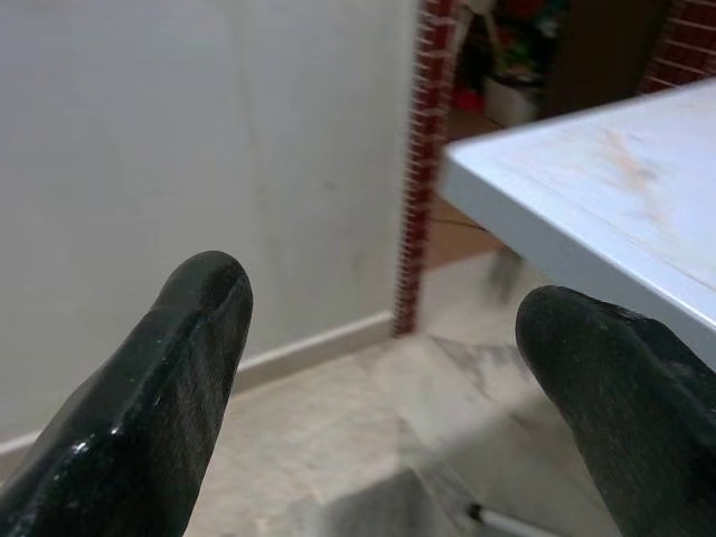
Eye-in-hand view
The real-world distance between the spot at pixel (313,461) and the spot at pixel (358,196) is approximately 53.8 cm.
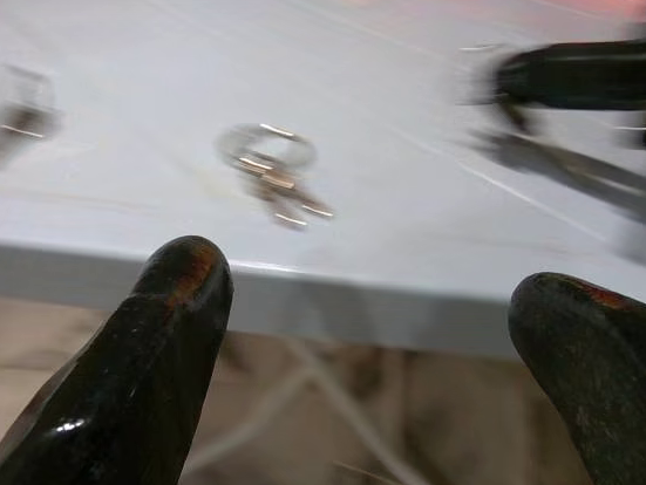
The real-world distance between the spot at pixel (372,437) and the spot at pixel (277,31) is approximately 57.1 cm.
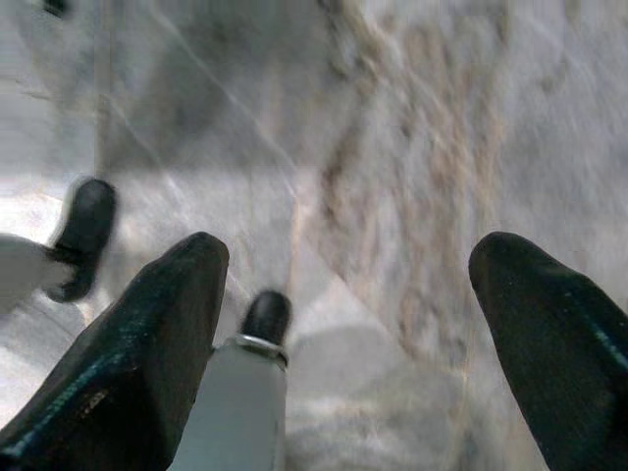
The real-world distance between the spot at pixel (556,96) and the spot at pixel (75,256) is approximately 78.6 cm.
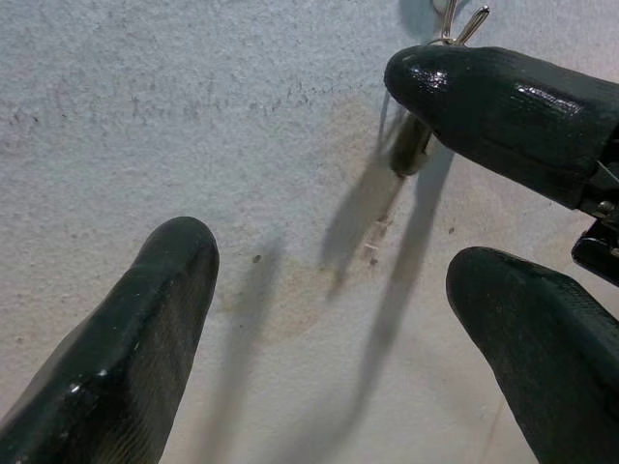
The real-world distance between the spot at pixel (359,67) and the spot at pixel (379,252) is approximately 9.2 cm.
